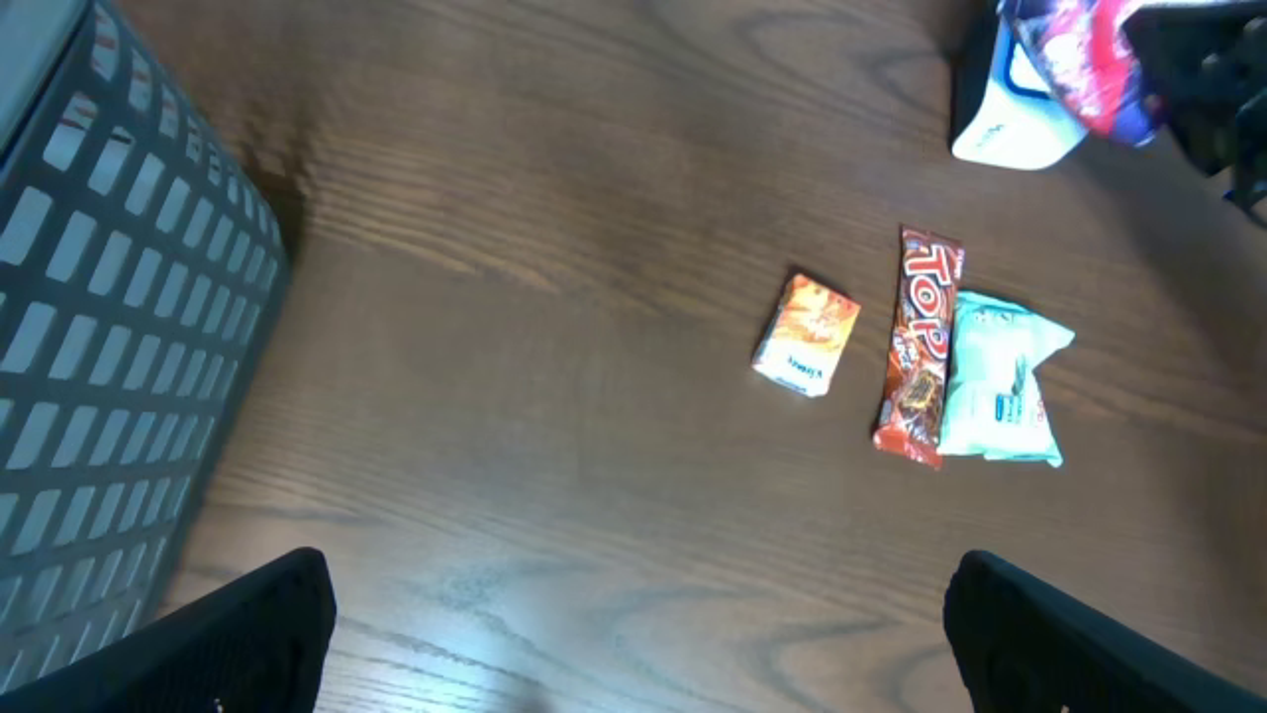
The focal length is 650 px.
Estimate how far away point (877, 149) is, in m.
0.52
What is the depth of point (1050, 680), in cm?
7.4
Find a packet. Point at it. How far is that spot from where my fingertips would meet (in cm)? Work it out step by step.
Where the fingertips would meet: at (630, 584), depth ≈ 9.5 cm
Packet: at (996, 426), depth ≈ 44.9 cm
Ahead = object depth - fingertip depth = 44.9 - 9.5 = 35.4 cm
Right of the fingertips ≈ 25.4 cm
Down from the fingertips ≈ 1.5 cm
Distance = sqrt(ahead^2 + right^2 + down^2) = sqrt(35.4^2 + 25.4^2 + 1.5^2) = 43.6 cm
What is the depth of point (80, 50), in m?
0.21
